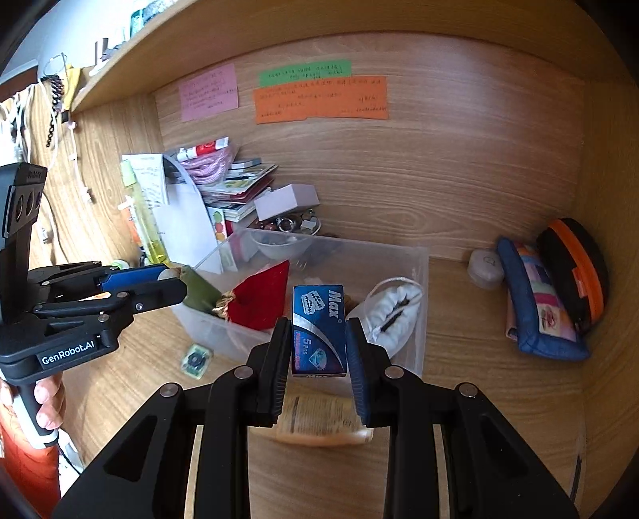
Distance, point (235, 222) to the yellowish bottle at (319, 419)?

28.5 centimeters

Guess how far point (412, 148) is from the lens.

29.3 centimeters

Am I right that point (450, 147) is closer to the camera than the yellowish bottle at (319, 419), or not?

nope

